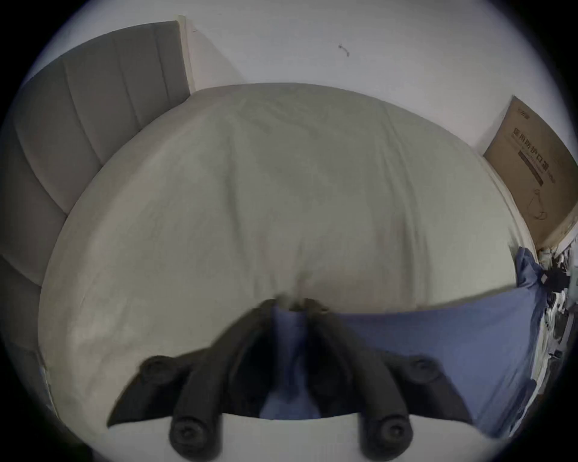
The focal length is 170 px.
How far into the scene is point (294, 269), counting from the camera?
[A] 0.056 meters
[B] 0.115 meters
B
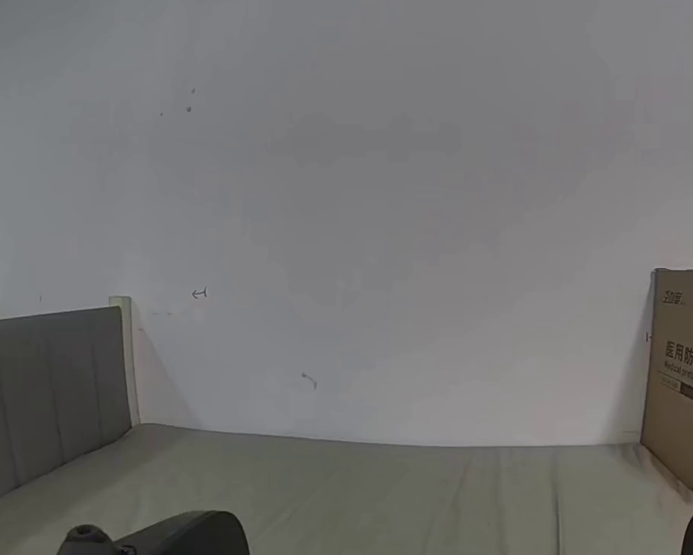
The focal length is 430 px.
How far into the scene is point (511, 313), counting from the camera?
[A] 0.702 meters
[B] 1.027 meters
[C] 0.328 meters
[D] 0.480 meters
B
